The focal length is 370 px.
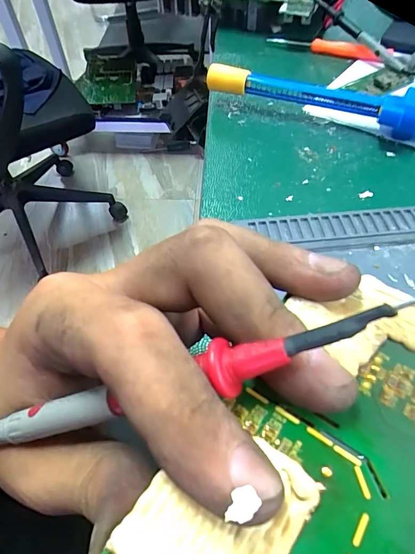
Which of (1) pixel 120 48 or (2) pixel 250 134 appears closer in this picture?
(2) pixel 250 134

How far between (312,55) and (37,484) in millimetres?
438

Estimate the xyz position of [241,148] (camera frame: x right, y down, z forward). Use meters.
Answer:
(0.026, -0.097, 0.280)

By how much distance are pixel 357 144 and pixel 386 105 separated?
0.101ft

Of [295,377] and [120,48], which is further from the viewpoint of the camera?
[120,48]

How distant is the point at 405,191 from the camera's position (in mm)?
245

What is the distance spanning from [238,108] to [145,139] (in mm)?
1349

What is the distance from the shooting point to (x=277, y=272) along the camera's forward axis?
0.100m

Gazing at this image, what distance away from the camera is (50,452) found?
0.105 metres

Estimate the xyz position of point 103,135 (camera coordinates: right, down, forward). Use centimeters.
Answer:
(-45.3, -61.6, 161.6)

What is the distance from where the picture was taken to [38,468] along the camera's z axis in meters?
0.104

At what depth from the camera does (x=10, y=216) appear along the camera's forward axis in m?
1.253

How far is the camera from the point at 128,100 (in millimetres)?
1457

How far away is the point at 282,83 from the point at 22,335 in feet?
0.927

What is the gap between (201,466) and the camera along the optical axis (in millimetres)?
64

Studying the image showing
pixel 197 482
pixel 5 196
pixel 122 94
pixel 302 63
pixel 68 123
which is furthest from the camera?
pixel 122 94

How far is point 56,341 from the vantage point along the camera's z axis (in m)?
0.087

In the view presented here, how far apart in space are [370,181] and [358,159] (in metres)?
0.025

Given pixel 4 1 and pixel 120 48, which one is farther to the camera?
pixel 120 48

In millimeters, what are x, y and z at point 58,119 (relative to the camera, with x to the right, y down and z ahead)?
(-362, -384, 905)

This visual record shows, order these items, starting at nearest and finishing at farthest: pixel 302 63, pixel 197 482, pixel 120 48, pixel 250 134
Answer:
pixel 197 482
pixel 250 134
pixel 302 63
pixel 120 48

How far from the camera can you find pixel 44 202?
126.1 centimetres

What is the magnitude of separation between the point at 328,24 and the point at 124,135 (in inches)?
50.61
